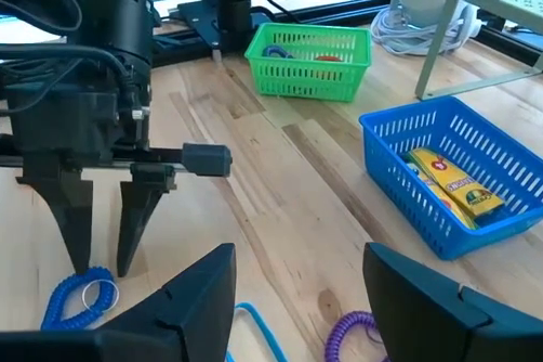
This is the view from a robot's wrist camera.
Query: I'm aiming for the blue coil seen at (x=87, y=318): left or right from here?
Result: left
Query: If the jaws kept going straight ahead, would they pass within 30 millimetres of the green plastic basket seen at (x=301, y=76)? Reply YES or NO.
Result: NO
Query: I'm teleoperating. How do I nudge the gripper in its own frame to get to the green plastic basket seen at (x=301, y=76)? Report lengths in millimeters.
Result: 23 to the right; 39 up; 364 forward
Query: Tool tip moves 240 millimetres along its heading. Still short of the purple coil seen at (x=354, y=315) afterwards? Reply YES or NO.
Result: NO
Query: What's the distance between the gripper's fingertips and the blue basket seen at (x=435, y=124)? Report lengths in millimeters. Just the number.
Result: 315
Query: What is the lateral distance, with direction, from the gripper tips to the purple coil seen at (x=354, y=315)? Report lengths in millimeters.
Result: 46 to the right
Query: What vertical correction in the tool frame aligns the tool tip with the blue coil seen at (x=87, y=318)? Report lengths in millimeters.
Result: 114 down
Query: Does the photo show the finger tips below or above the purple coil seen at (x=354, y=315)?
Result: above
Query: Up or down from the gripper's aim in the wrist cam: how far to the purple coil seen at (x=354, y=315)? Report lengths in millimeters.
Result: 111 down
